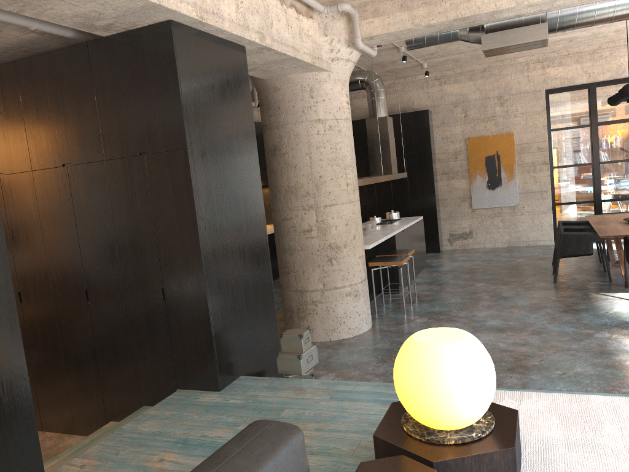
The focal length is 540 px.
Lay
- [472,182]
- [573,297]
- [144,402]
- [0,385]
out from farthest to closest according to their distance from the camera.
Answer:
1. [472,182]
2. [573,297]
3. [144,402]
4. [0,385]

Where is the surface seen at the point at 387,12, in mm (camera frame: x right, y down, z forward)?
(769, -2359, 5754)

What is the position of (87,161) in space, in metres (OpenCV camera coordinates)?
(-1.68, -0.55, 4.03)

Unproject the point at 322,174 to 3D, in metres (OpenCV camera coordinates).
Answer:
(0.09, -0.68, 6.09)

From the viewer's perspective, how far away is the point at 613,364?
4743 mm

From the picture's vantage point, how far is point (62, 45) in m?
4.42

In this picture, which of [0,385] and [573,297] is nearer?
[0,385]

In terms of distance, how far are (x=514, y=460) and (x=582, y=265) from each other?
7.45m

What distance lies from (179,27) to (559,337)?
4.61 meters

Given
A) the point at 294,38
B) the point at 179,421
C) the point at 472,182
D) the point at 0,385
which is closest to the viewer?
the point at 0,385

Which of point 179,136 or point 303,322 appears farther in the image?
point 303,322

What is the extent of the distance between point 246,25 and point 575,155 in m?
8.83

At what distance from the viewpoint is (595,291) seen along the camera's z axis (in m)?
7.20

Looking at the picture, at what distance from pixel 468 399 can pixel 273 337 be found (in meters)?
2.58

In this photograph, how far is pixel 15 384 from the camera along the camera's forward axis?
7.70 ft

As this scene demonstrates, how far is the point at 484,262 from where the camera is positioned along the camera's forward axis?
9991 millimetres

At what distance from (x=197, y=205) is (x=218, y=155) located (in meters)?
0.49

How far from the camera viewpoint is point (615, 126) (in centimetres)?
1062

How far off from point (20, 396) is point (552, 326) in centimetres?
527

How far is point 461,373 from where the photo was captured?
231 cm

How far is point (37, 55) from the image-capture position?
4.07m

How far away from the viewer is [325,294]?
6229 millimetres

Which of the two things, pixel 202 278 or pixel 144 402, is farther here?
pixel 144 402
